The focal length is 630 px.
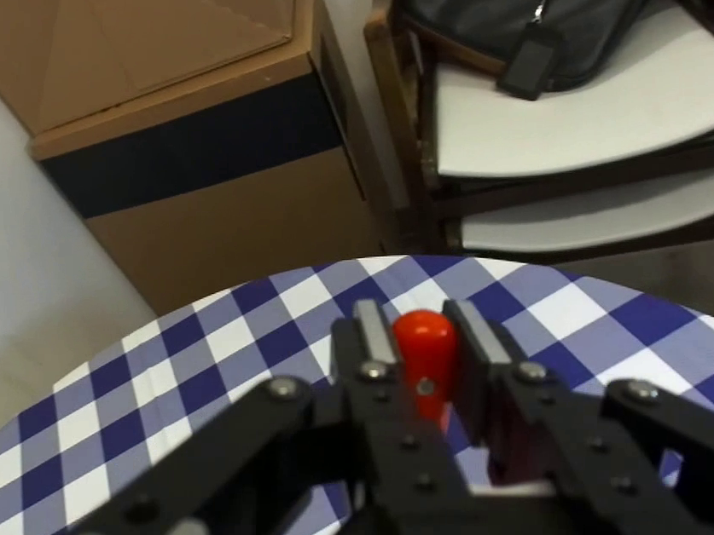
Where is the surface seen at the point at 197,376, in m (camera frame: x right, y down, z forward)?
(-0.163, 0.111, 0.625)

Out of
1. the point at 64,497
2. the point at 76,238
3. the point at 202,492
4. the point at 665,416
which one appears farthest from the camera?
the point at 76,238

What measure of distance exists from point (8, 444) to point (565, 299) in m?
0.58

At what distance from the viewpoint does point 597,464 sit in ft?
0.32

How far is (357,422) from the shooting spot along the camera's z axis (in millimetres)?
109

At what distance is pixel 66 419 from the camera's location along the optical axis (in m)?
0.64

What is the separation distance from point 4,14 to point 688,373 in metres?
1.15

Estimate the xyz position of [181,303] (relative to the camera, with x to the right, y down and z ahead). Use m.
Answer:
(-0.439, 0.090, 1.527)

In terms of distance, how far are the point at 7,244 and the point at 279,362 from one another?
29.43 inches

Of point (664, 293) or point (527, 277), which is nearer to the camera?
point (527, 277)

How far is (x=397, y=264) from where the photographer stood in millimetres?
650

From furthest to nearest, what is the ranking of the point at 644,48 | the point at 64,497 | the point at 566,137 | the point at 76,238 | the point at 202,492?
the point at 76,238
the point at 644,48
the point at 566,137
the point at 64,497
the point at 202,492

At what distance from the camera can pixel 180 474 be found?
93 millimetres

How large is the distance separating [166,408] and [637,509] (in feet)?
1.89

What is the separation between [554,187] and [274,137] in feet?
1.64

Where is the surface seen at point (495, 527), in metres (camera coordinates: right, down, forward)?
(0.017, 0.033, 0.081)

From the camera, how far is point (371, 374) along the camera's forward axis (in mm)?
128

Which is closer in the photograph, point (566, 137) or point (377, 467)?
point (377, 467)

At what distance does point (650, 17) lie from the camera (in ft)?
3.58

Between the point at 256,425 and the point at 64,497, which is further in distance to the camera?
the point at 64,497

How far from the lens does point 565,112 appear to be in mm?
1004

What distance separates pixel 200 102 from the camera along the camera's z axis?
1.11 meters

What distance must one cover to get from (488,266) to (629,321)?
13.4cm
